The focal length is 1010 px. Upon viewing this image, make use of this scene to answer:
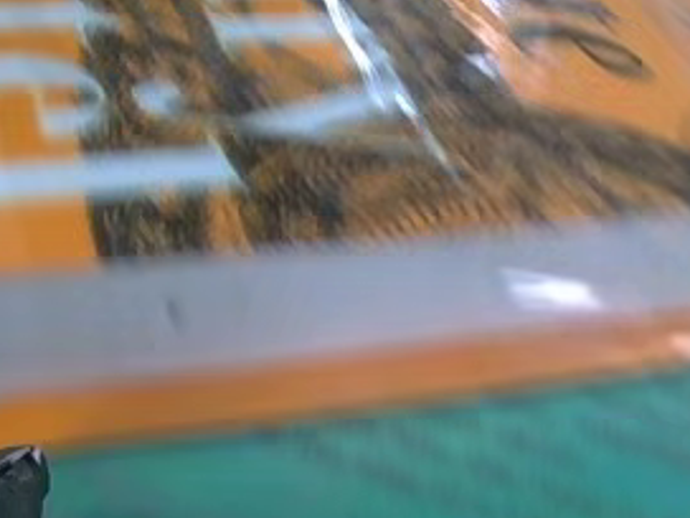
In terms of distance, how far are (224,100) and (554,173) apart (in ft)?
0.155

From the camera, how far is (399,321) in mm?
134

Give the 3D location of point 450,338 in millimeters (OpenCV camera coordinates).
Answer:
(14, 11, 139)

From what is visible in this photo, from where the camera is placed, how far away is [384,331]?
0.441 feet

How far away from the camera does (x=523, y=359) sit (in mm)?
146

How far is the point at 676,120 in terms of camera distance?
0.157 meters

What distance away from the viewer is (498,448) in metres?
0.137

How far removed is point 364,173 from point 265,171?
13 mm

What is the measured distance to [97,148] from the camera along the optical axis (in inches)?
5.22

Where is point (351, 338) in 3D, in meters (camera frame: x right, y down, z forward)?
(0.001, 0.011, 0.134)

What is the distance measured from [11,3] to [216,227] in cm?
6.0

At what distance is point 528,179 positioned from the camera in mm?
140

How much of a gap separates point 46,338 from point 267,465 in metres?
0.033

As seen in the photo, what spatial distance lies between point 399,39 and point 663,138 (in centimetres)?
4.4

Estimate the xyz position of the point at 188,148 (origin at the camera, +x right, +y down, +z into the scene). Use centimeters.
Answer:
(-2.1, -1.4, 13.5)

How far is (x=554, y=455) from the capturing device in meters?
0.137

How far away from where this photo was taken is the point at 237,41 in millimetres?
157

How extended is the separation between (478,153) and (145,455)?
0.202 feet
